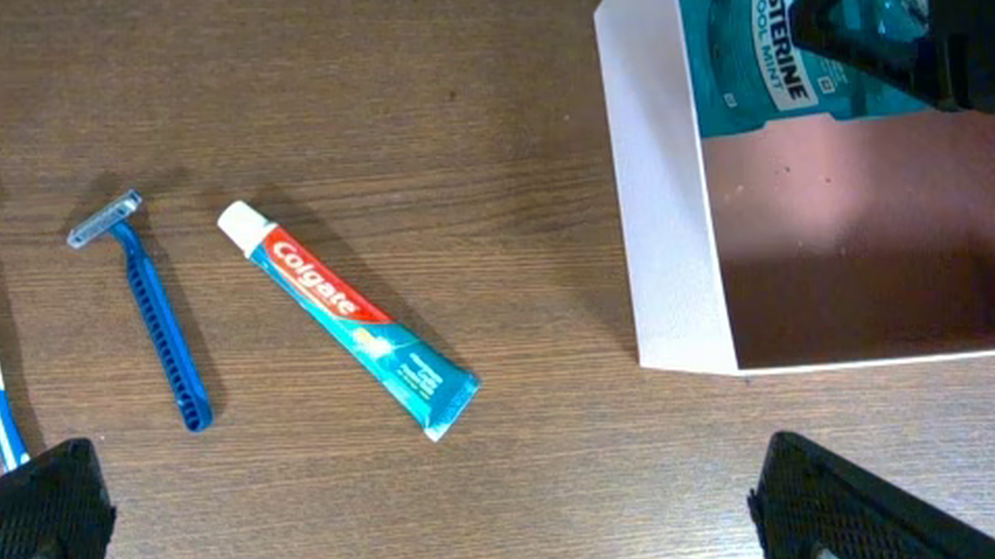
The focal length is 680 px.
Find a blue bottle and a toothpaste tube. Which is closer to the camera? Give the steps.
Blue bottle: pixel (765, 80), depth ≈ 26.1 cm
Toothpaste tube: pixel (420, 377), depth ≈ 31.5 cm
Depths: 26.1 < 31.5
Answer: blue bottle
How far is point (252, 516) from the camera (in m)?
0.311
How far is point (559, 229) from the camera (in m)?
0.343
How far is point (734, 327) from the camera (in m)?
0.340
